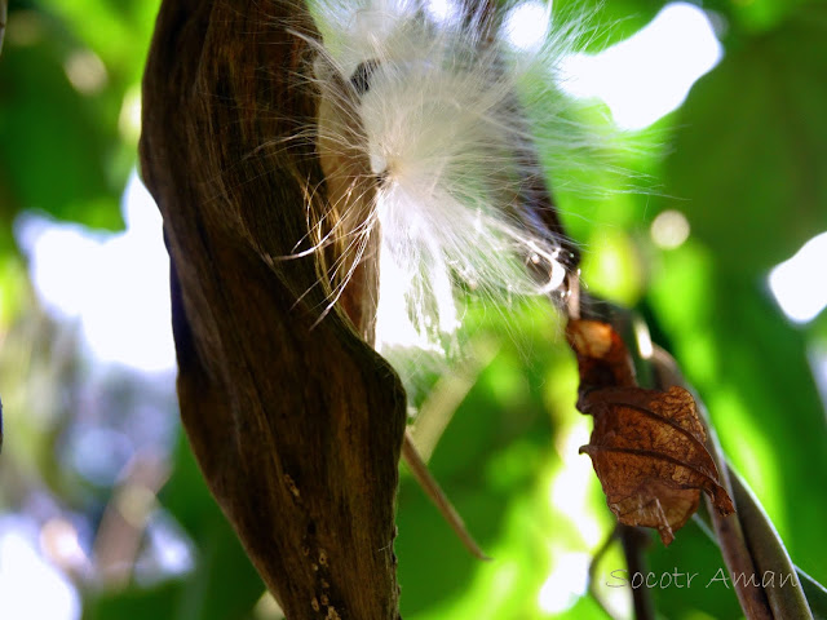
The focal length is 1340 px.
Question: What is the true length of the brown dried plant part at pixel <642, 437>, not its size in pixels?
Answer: 1 inch or so.

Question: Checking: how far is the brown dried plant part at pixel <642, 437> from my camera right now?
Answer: 5 inches, roughly.

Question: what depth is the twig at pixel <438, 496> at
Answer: I'd say 6 inches.

